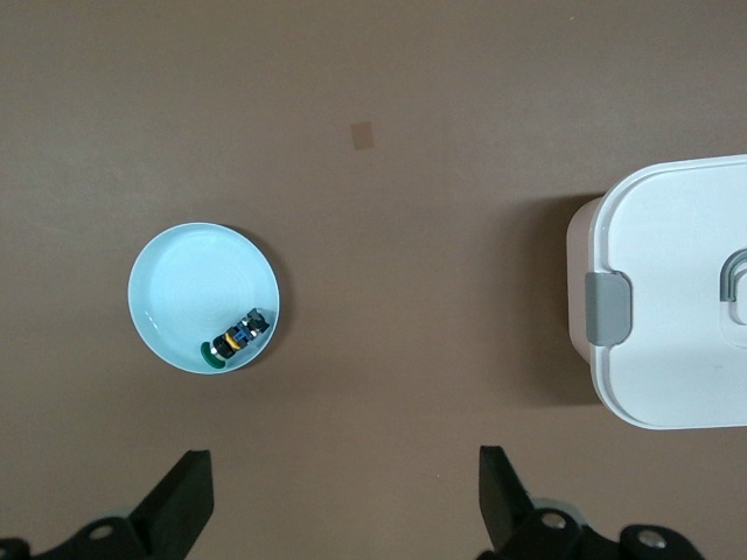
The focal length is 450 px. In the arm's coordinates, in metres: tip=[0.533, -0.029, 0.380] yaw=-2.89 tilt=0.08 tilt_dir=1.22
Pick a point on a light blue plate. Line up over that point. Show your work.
Light blue plate: pixel (201, 274)
Going straight down, the gripper lands at: (383, 286)
Offset right in the image ≈ -0.223 m
Offset up in the image ≈ 0.018 m
Image right, in the arm's axes = (cos(yaw), sin(yaw)) = (cos(-2.89), sin(-2.89)) = (-0.969, -0.249)
Image up, in the arm's axes = (-sin(yaw), cos(yaw)) = (0.249, -0.969)
Move = offset right × image right + offset up × image up = -0.223 × (-0.969, -0.249) + 0.018 × (0.249, -0.969) = (0.221, 0.038) m
Target = tip + move = (0.533, -0.029) + (0.221, 0.038) = (0.754, 0.009) m
Distance to move = √(0.221² + 0.038²) = 0.224 m
Already lined up (within 0.02 m)? 0.224 ≥ 0.02, so no
